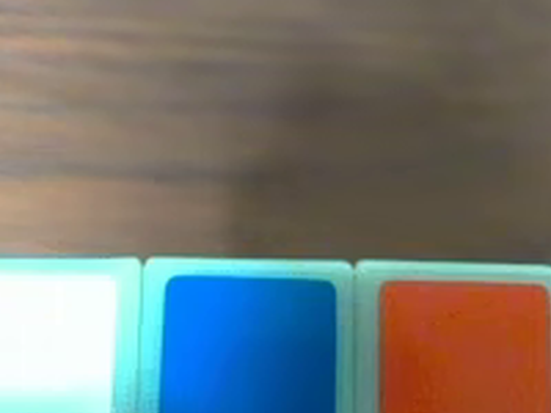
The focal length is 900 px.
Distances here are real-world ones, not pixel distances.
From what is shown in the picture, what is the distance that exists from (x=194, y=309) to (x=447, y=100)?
174 millimetres

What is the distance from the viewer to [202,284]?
0.246ft

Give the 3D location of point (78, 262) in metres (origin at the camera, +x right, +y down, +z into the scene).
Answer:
(-0.017, 0.005, 0.076)

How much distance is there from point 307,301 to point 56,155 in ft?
0.512

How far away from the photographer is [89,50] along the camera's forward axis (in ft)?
0.743

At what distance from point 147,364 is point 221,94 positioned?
161 millimetres

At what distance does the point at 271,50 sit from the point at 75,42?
0.162 ft

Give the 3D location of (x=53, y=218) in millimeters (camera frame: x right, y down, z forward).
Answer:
(-54, 3, 215)

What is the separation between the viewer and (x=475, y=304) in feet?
0.247

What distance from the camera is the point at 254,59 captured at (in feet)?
0.761

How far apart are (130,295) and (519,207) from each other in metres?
0.175

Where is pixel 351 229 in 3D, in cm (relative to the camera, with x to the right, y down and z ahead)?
(1.9, 0.6, 22.5)

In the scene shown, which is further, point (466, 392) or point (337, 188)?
point (337, 188)

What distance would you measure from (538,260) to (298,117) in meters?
0.071

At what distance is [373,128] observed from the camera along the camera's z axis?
0.232m

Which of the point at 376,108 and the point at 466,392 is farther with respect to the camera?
the point at 376,108

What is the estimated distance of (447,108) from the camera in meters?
0.236

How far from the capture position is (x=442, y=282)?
2.98 inches

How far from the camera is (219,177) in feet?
0.733

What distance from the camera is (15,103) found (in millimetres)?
220
